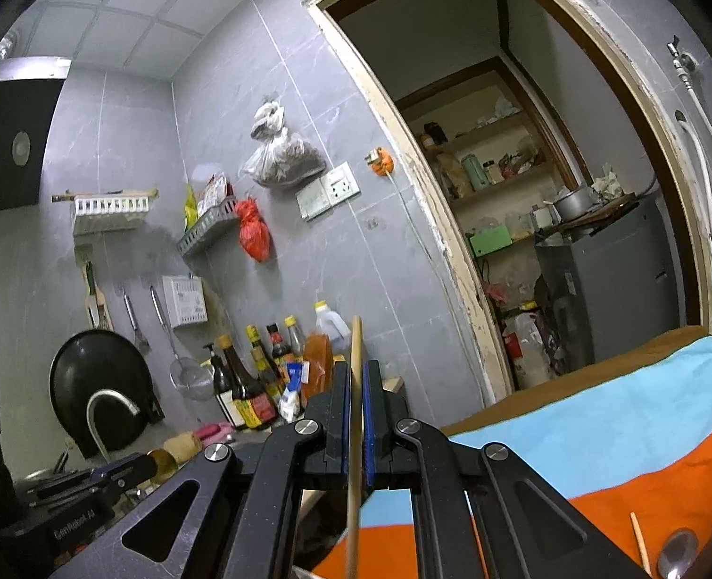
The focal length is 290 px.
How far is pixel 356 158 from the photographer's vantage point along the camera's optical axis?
26.10 inches

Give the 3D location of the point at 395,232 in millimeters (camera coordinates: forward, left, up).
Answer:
(658, -92, 132)

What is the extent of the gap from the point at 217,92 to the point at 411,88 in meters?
1.390

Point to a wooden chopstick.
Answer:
(356, 349)

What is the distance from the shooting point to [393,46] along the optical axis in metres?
1.581

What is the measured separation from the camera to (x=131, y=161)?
742 millimetres

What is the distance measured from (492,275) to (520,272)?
0.199m

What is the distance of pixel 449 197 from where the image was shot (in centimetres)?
176.4

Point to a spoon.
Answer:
[676,555]

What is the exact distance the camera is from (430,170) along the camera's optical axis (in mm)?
642

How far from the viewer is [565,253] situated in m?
0.834

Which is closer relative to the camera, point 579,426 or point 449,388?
point 579,426

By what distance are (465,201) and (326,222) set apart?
4.497 feet

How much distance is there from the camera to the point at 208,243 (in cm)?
88.6

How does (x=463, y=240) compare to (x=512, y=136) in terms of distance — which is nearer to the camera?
(x=463, y=240)

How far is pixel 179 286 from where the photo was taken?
2.474 ft

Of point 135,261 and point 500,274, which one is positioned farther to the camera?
point 500,274

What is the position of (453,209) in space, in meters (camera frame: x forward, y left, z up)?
(1.835, -0.661, 0.539)
